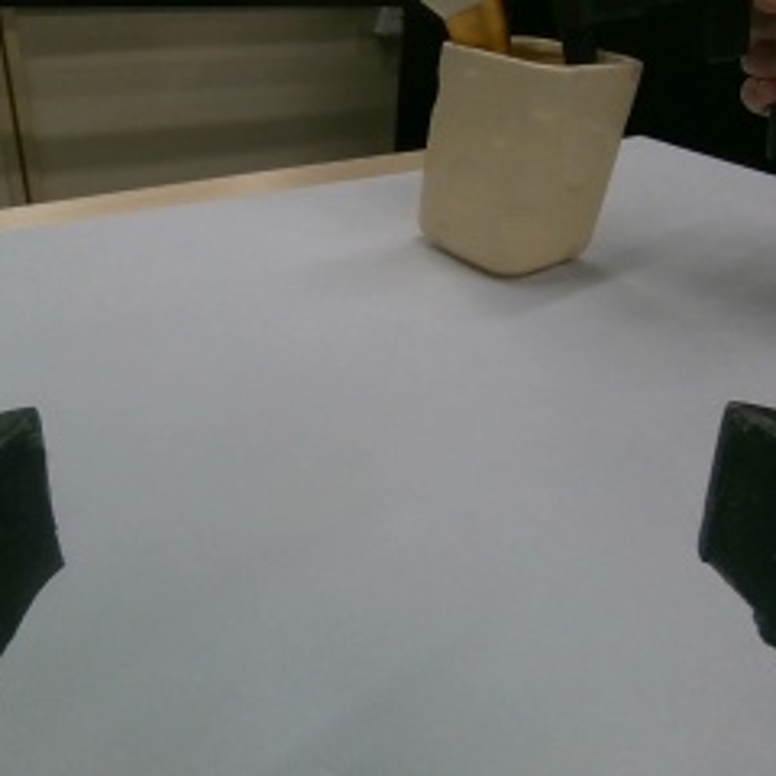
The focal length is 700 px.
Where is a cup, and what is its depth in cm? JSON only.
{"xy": [528, 118], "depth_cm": 33.1}
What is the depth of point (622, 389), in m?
0.30
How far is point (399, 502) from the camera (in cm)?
23.3
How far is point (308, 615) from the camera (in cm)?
19.3
